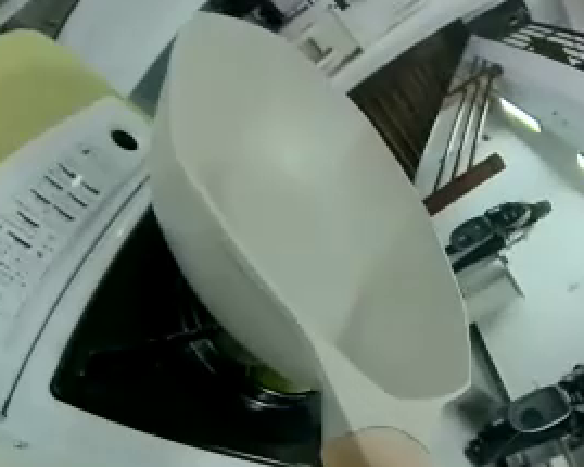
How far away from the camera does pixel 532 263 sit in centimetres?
310.4

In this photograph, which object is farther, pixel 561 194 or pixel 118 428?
pixel 561 194

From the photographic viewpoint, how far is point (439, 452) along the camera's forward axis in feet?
5.74

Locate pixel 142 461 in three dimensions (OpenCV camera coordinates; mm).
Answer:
(-85, 106, 146)

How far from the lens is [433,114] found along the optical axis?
13.880 ft

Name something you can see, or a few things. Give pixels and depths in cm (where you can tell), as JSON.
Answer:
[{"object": "control panel", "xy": [29, 237]}, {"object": "frying pan", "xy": [294, 213], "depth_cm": 33.1}]

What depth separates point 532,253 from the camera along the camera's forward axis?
3176 millimetres

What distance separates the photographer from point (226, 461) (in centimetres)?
16.5

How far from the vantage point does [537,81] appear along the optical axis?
3.36 metres

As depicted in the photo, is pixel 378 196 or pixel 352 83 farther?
pixel 352 83

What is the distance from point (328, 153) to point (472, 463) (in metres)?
2.68

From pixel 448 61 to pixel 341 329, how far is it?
5739mm

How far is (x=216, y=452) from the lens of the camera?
0.17 meters

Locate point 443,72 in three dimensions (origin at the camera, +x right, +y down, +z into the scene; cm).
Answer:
(205.9, -253.8, 461.5)

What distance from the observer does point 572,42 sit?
3.65 metres

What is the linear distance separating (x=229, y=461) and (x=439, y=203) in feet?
11.65

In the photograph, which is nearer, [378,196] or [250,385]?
[250,385]

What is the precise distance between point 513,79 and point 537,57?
457 millimetres
